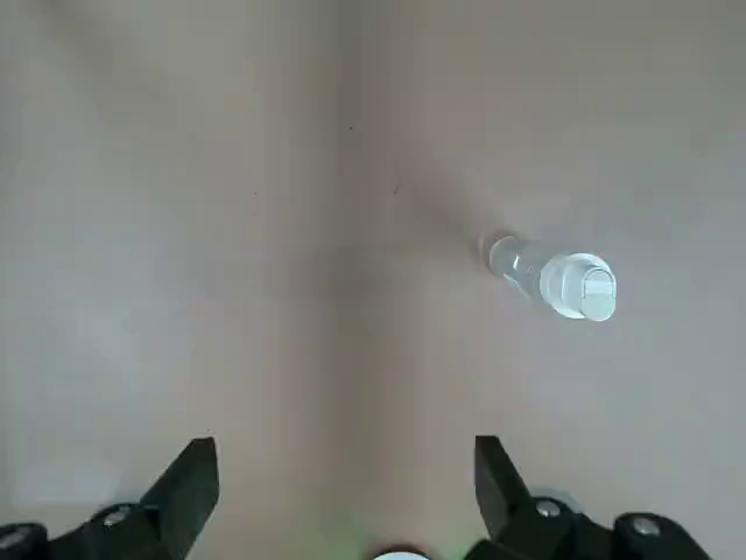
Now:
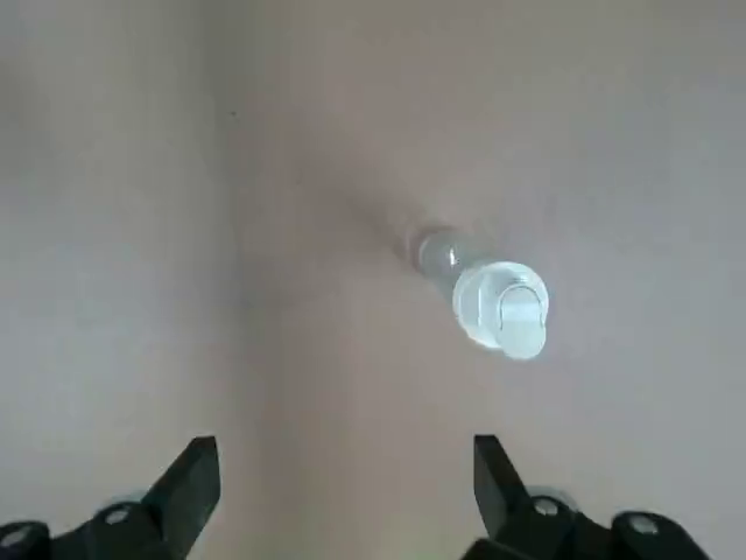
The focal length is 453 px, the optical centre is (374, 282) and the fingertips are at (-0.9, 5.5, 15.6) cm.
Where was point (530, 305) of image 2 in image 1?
[607, 283]
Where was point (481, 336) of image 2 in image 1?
[563, 309]
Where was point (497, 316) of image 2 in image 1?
[581, 290]
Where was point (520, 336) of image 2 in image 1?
[599, 304]
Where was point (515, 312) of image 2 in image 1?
[596, 287]
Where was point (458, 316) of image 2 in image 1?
[544, 293]
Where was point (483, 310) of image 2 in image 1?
[566, 289]
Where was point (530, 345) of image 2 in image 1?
[605, 312]
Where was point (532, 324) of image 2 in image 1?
[607, 297]
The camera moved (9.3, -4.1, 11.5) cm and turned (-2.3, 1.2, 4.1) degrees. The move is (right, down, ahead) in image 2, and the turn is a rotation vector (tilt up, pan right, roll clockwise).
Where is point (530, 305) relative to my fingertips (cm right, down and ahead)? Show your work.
In image 1: (607, 283)
Lens distortion: small
Without the rotation = (607, 283) rotated by (2.3, -1.2, -4.1) degrees = (594, 249)
Parallax in x = 594 - 530 = 64 px
Pixels from centre = 594 - 374 = 220 px
Depth = (focal length * move right - pixels from centre * move ahead) / parallax = (453 * 9.3 - 220 * 11.5) / 64 = (4212.9 - 2530) / 64 = 1682.9 / 64 = 26.3 cm
Right of the camera = (x - centre x) * depth / focal length = (530 - 374) * 26.3 / 453 = 9.1 cm
Down from the camera = (y - centre y) * depth / focal length = (305 - 282) * 26.3 / 453 = 1.3 cm
Offset = (right, down, depth) - fingertips = (9.1, 1.3, 26.3) - (-0.9, 5.5, 15.6) = (10.0, -4.2, 10.7) cm
Would the fingertips close on that exact spot? no
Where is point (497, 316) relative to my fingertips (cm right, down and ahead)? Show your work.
In image 1: (581, 290)
Lens distortion: small
Without the rotation = (581, 290) rotated by (2.3, -1.2, -4.1) degrees = (569, 257)
Parallax in x = 569 - 497 = 72 px
Pixels from centre = 569 - 374 = 195 px
Depth = (focal length * move right - pixels from centre * move ahead) / parallax = (453 * 9.3 - 195 * 11.5) / 72 = (4212.9 - 2242.5) / 72 = 1970.4 / 72 = 27.4 cm
Right of the camera = (x - centre x) * depth / focal length = (497 - 374) * 27.4 / 453 = 7.4 cm
Down from the camera = (y - centre y) * depth / focal length = (316 - 282) * 27.4 / 453 = 2.1 cm
Offset = (right, down, depth) - fingertips = (7.4, 2.1, 27.4) - (-0.9, 5.5, 15.6) = (8.3, -3.4, 11.8) cm
Would the fingertips close on that exact spot? no
